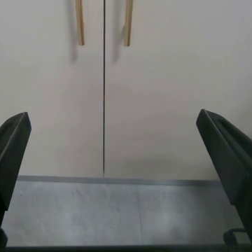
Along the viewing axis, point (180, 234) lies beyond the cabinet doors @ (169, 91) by 22.6 centimetres.
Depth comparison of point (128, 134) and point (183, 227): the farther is point (183, 227).
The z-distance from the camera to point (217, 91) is 45.7 centimetres.
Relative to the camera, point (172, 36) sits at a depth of 37.7 centimetres.
